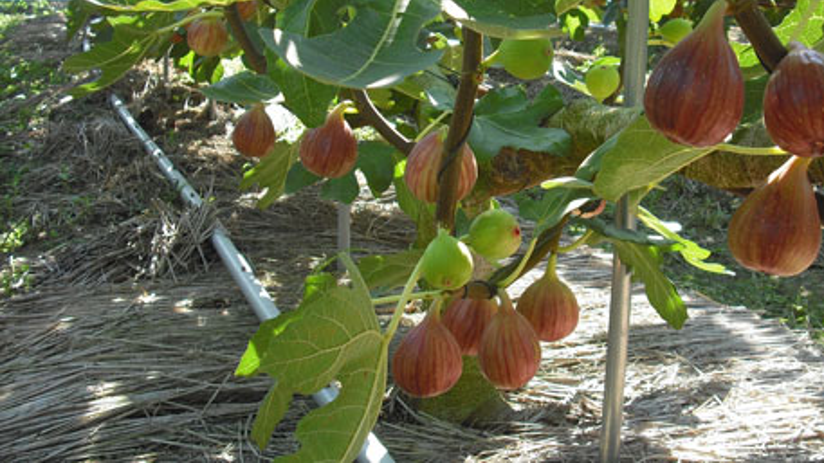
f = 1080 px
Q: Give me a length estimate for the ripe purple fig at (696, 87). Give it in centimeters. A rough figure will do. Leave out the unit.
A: 7
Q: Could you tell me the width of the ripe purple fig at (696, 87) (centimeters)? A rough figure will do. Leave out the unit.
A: 5
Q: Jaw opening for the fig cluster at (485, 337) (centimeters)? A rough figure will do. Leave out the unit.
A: 12
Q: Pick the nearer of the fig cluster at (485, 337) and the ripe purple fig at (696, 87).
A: ripe purple fig
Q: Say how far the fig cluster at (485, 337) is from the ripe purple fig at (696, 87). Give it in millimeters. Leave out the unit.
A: 339
